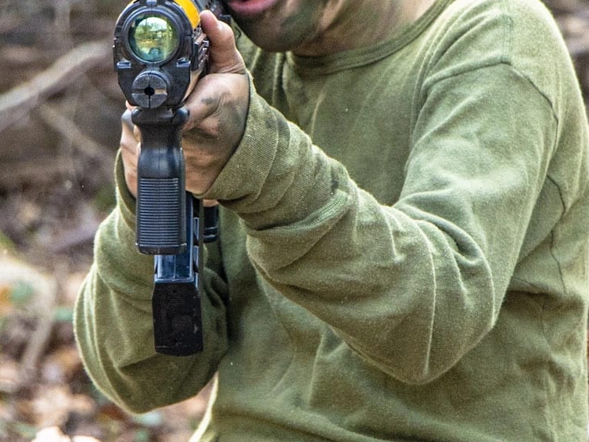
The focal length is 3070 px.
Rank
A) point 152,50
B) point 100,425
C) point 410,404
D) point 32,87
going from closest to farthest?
point 152,50, point 410,404, point 100,425, point 32,87

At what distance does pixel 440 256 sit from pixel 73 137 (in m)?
8.40

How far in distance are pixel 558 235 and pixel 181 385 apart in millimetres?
777

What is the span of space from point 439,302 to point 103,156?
840 centimetres

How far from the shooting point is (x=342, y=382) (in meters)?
4.51

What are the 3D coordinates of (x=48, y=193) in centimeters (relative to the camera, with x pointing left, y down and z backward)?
(103, -11, -1286)

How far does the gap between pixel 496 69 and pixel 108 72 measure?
24.8ft

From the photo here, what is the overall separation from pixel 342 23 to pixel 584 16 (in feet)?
22.9

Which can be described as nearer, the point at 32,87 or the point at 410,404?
the point at 410,404

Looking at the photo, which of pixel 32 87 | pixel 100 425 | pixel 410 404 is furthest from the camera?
pixel 32 87

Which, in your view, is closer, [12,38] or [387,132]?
[387,132]

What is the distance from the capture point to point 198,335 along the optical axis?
13.0ft

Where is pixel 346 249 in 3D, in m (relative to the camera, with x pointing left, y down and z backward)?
(-0.06, 0.04, -3.83)

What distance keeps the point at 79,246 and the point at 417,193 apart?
7715 millimetres

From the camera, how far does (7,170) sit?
509 inches

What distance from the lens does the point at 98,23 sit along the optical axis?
524 inches

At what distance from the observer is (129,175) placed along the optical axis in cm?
415

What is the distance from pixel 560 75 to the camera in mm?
4559

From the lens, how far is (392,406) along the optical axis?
14.6ft

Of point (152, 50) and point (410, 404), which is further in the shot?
point (410, 404)

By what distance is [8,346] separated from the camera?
10.6 m

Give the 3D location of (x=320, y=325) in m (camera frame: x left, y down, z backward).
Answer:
(-0.04, 0.16, -4.61)

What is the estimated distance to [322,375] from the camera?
4.55 meters
